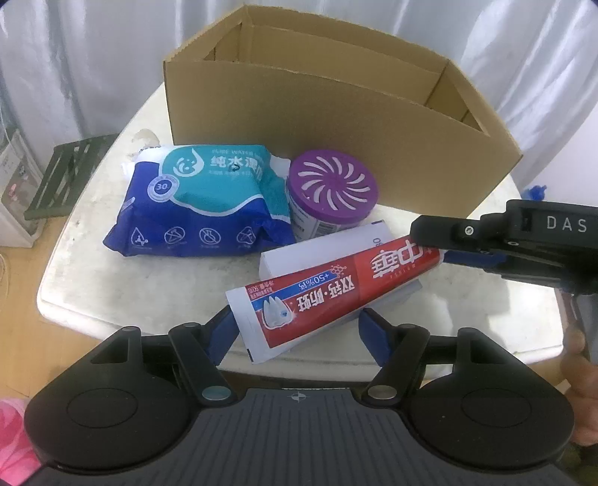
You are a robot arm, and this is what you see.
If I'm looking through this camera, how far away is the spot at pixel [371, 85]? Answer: Depth: 13.4 inches.
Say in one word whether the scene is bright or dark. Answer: Bright
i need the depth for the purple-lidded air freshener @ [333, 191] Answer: Roughly 8.0 inches.
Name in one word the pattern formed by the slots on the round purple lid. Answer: Swirl
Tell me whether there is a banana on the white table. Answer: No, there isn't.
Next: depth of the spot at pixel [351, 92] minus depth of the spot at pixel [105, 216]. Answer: -1.4 inches, approximately.
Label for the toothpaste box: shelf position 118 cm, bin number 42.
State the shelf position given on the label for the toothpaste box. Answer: The shelf position is 118 cm.
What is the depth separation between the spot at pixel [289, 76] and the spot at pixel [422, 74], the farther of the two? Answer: Around 5.7 inches deeper.
